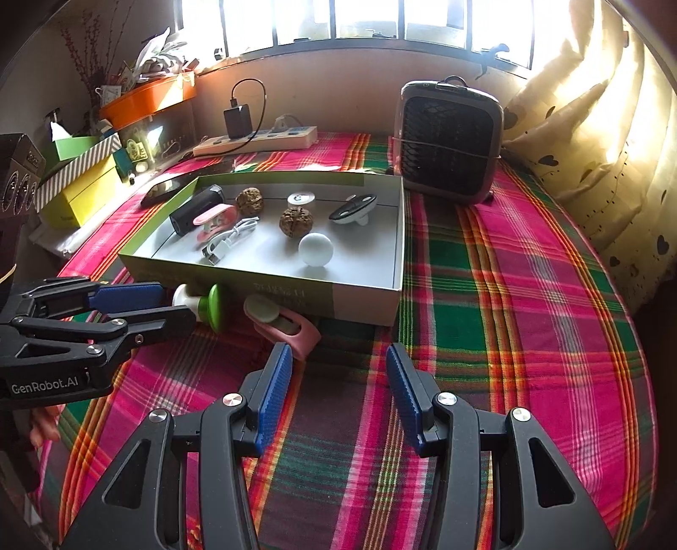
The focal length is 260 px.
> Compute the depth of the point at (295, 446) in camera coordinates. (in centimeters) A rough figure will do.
11 centimeters
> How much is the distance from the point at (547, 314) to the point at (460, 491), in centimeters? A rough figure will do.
18 centimeters
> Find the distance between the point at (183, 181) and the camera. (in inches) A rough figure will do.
13 inches
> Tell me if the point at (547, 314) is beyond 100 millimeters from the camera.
Yes
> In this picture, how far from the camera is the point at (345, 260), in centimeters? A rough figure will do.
20 centimeters
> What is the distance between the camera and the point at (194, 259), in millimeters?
212 millimeters
